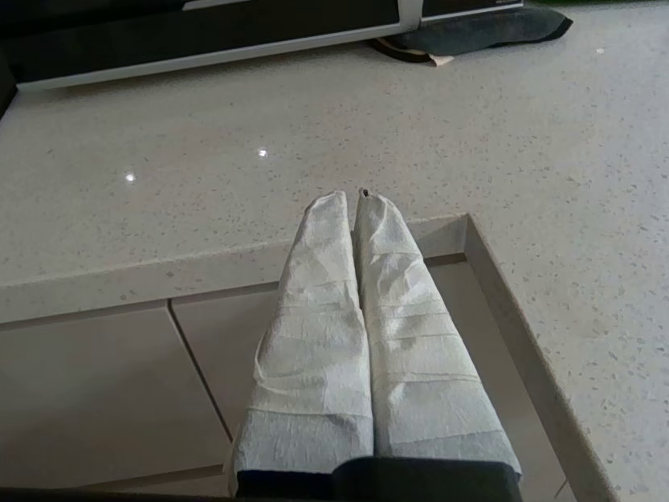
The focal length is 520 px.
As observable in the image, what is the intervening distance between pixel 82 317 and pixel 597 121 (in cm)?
39.2

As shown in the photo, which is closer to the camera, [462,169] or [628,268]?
[628,268]

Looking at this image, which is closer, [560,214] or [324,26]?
[560,214]

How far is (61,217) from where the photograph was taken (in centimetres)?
37.6

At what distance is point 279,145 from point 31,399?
0.275 metres

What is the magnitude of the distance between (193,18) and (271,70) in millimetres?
85

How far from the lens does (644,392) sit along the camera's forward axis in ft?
0.845

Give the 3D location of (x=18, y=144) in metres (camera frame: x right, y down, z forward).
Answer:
(-0.289, -0.097, 0.450)

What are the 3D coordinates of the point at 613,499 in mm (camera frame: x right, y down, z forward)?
(118, 106, 231)

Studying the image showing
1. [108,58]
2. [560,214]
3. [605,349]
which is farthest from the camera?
[108,58]

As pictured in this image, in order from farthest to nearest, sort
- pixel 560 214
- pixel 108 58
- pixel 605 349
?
pixel 108 58, pixel 560 214, pixel 605 349

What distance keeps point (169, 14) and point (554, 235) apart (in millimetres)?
362

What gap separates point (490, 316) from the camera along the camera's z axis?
343 mm

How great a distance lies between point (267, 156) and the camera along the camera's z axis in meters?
0.404

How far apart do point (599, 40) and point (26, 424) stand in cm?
58.4

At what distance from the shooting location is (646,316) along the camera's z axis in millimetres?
285

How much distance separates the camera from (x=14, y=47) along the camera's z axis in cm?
43.3

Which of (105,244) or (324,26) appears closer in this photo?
(105,244)

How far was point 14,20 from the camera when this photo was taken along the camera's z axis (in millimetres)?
419

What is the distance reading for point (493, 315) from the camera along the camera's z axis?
0.325 metres

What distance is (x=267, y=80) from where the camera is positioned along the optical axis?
481 millimetres

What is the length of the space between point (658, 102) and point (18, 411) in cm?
54.4

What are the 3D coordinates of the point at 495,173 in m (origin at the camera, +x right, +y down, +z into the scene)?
(0.110, -0.053, 0.366)
